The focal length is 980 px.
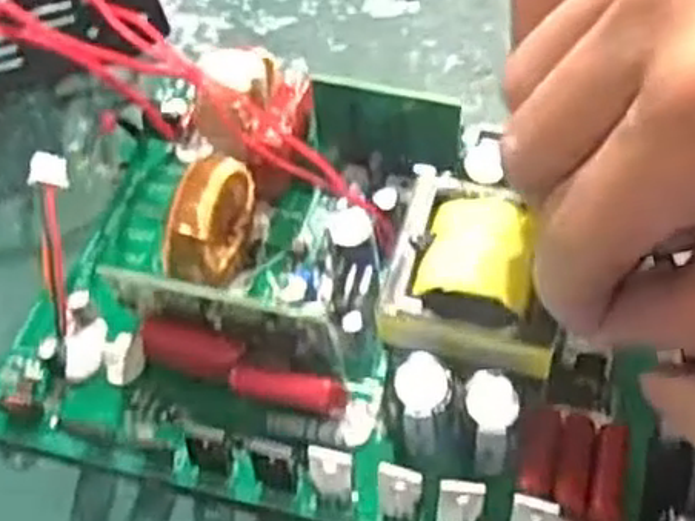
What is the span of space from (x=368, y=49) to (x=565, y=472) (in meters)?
0.165

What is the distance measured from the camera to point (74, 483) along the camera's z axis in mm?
263

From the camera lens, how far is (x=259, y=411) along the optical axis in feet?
0.849

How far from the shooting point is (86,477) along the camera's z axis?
0.264 meters

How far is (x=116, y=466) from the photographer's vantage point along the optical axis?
0.264 metres

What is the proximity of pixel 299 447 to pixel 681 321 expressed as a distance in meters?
0.099

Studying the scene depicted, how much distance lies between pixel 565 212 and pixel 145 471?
130 mm

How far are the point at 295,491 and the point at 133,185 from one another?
0.369ft

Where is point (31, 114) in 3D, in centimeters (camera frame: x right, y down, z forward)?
(-10.5, -4.9, 33.2)

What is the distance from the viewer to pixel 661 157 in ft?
0.584

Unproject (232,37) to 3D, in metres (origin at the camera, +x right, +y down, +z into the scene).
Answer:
(-0.041, -0.080, 0.347)

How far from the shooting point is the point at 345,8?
1.149 ft

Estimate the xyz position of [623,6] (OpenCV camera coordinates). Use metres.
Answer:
(0.054, -0.049, 0.185)

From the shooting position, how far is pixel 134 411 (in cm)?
26.9

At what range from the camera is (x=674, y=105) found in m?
0.172

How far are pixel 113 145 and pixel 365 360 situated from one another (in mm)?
114

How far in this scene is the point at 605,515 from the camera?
23.5 cm
